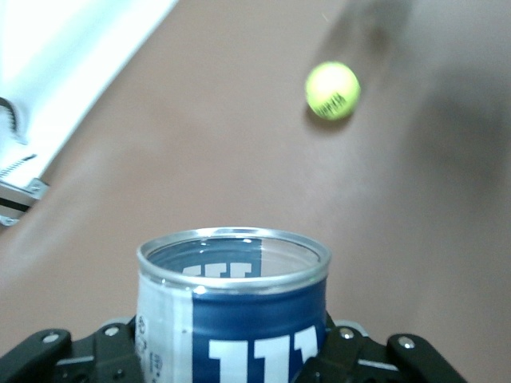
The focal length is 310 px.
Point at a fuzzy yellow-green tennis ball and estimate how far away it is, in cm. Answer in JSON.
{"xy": [332, 87], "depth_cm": 38.8}
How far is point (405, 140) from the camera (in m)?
0.416
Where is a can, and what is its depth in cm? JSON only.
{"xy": [231, 309], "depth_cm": 8.6}
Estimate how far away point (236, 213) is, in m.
0.418
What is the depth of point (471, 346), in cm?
33.4
